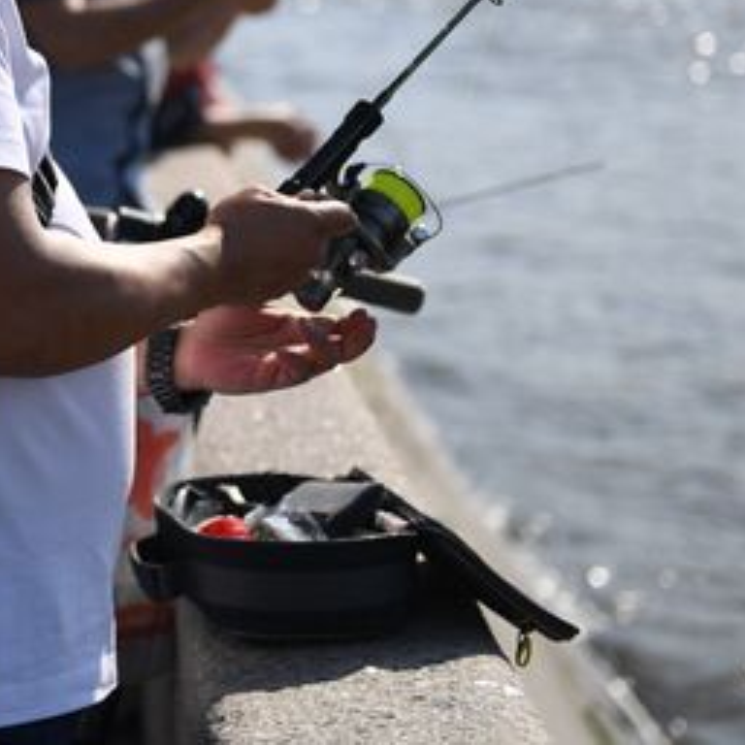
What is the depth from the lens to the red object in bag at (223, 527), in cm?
324.6
